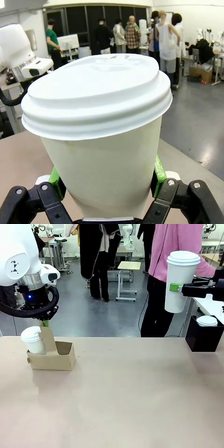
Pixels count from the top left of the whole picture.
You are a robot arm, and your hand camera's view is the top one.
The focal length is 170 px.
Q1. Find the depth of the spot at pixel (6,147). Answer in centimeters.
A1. 75 cm

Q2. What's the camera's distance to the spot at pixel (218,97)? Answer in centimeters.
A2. 321 cm

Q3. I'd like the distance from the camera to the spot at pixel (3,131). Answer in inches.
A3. 79 in

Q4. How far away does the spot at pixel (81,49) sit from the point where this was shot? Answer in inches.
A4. 186 in

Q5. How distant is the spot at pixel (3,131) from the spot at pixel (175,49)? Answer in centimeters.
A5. 306 cm

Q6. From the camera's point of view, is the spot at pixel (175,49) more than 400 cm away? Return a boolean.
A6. False

